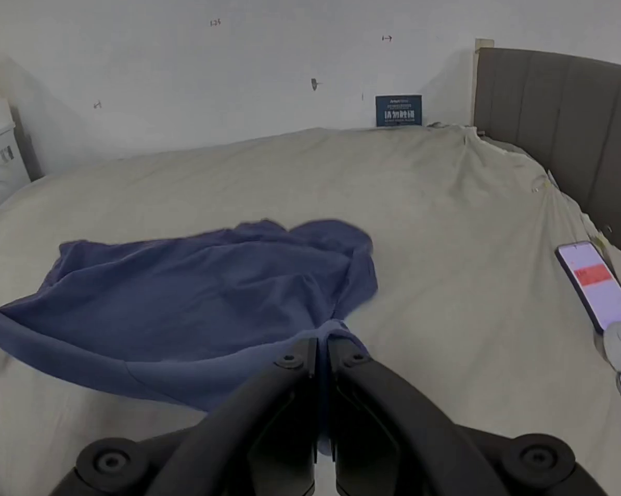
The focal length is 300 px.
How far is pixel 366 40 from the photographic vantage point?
2.750ft

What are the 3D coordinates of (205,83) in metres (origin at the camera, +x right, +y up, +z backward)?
(-0.408, 0.609, -0.958)

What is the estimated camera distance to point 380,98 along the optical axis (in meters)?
0.963

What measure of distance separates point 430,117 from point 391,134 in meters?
0.254

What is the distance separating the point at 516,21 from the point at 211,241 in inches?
50.16

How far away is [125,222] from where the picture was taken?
1.946 ft

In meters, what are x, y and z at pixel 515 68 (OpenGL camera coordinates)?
(0.543, 0.462, -0.554)

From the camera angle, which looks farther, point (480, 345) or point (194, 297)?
point (194, 297)

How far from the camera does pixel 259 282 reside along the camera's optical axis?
1.219 feet

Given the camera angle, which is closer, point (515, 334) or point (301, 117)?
point (515, 334)

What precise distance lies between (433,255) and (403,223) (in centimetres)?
9.1

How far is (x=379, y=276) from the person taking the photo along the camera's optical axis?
391mm

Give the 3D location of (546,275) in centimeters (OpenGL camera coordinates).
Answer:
(33.1, -4.9, -32.9)

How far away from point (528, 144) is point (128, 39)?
1.432 metres

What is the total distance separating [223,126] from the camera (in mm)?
1058

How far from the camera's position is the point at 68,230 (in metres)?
0.593

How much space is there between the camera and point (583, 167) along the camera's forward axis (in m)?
0.382

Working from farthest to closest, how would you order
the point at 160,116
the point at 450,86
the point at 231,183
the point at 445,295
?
the point at 160,116 > the point at 450,86 > the point at 231,183 > the point at 445,295

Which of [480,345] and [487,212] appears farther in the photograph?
[487,212]

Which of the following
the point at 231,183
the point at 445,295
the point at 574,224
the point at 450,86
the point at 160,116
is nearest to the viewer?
the point at 445,295

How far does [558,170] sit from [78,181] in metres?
1.522

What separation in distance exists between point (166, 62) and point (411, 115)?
978 millimetres

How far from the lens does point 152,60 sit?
2.937 ft
